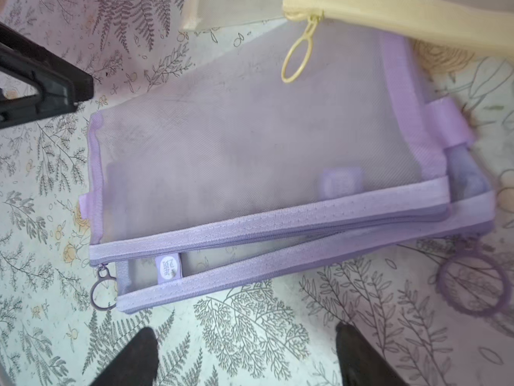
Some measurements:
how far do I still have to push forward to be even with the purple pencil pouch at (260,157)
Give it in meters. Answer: The purple pencil pouch at (260,157): 0.098 m.
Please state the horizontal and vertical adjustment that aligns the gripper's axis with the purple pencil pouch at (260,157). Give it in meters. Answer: It's 0.008 m to the right and 0.034 m up.
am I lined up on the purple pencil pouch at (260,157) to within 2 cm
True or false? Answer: false
